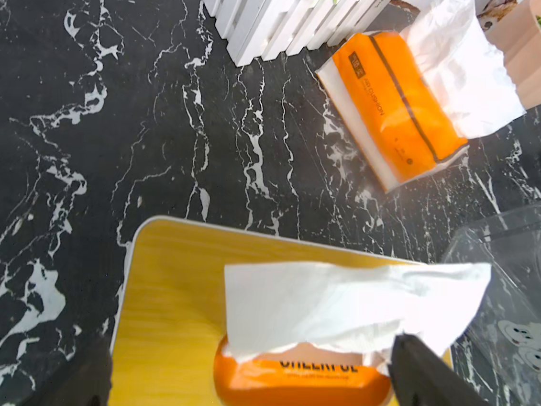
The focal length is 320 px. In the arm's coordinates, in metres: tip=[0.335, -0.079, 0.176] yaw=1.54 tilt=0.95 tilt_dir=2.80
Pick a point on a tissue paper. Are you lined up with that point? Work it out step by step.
Tissue paper: at (274, 317)
Going straight down, the gripper lands at: (198, 341)
Gap right in the picture ≈ 0.021 m
Gap up in the picture ≈ 0.010 m
Picture right, in the arm's axes = (cos(yaw), sin(yaw)) = (cos(1.54), sin(1.54)) = (0.031, 1.000)
Picture up, in the arm's axes = (-sin(yaw), cos(yaw)) = (-1.000, 0.031)
Move = gap right · picture right + gap up · picture up = 0.021 · (0.031, 1.000) + 0.010 · (-1.000, 0.031) = (-0.009, 0.021) m
Goal = tip + move = (0.335, -0.079) + (-0.009, 0.021) = (0.326, -0.058) m
Length of the move = √((-0.009)² + 0.021²) = 0.023 m
Lined up (within 0.02 m)? 0.023 ≥ 0.02, so no
